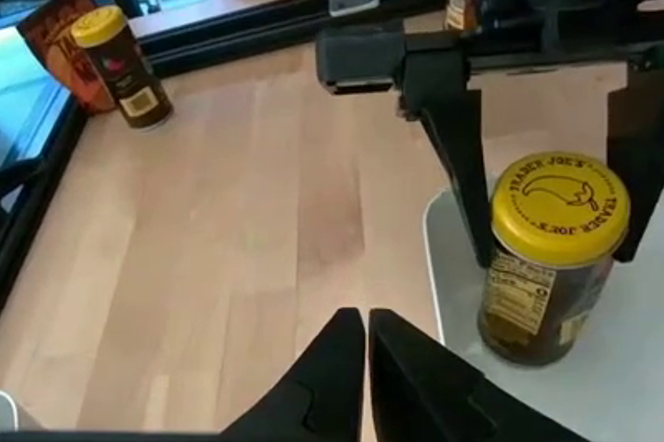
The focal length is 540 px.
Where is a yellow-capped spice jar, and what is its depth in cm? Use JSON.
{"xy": [558, 200], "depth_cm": 20.5}
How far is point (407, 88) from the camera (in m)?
0.197
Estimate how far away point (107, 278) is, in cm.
41.1
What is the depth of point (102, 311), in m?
0.391
